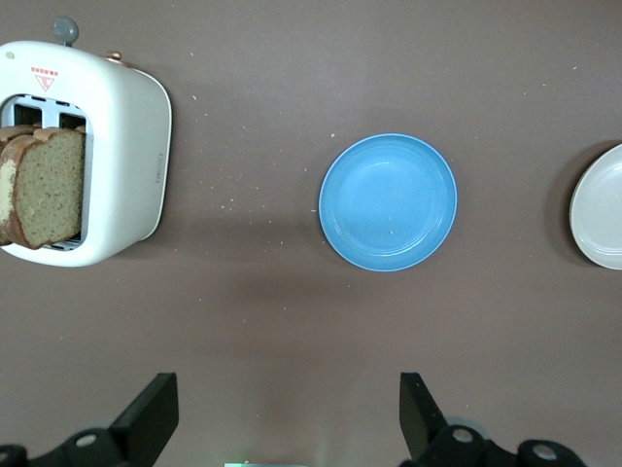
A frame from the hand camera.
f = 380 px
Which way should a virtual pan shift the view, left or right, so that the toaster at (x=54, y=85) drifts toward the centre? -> Left.
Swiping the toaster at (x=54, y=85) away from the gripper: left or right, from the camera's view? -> Left.
